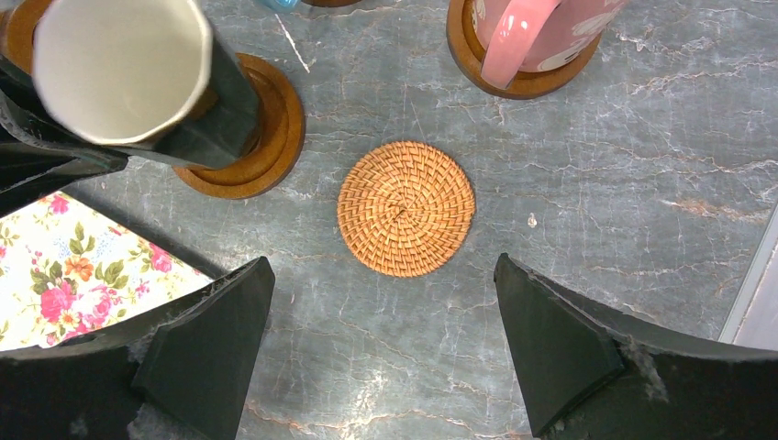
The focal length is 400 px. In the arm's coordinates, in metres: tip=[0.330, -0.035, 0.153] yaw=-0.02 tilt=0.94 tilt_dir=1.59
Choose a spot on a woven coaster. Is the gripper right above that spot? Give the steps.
Woven coaster: pixel (406, 201)
Going straight down, the gripper lands at: (395, 254)
Gap right in the image ≈ 0.007 m
Gap up in the image ≈ 0.038 m
Image right, in the arm's axes = (cos(yaw), sin(yaw)) = (cos(-0.02), sin(-0.02)) = (1.000, -0.020)
Image up, in the arm's axes = (-sin(yaw), cos(yaw)) = (0.020, 1.000)
Move = gap right × image right + gap up × image up = 0.007 × (1.000, -0.020) + 0.038 × (0.020, 1.000) = (0.008, 0.038) m
Target = tip + move = (0.330, -0.035) + (0.008, 0.038) = (0.338, 0.003) m
Length of the move = √(0.008² + 0.038²) = 0.039 m
Lined up (within 0.02 m)? 0.039 ≥ 0.02, so no
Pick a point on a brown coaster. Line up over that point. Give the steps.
Brown coaster: pixel (533, 84)
Going straight down, the gripper lands at: (395, 254)
Gap right in the image ≈ 0.098 m
Gap up in the image ≈ 0.119 m
Image right, in the arm's axes = (cos(yaw), sin(yaw)) = (cos(-0.02), sin(-0.02)) = (1.000, -0.020)
Image up, in the arm's axes = (-sin(yaw), cos(yaw)) = (0.020, 1.000)
Move = gap right × image right + gap up × image up = 0.098 × (1.000, -0.020) + 0.119 × (0.020, 1.000) = (0.100, 0.117) m
Target = tip + move = (0.330, -0.035) + (0.100, 0.117) = (0.430, 0.082) m
Length of the move = √(0.100² + 0.117²) = 0.154 m
Lined up before moving (within 0.02 m)? 0.154 ≥ 0.02, so no
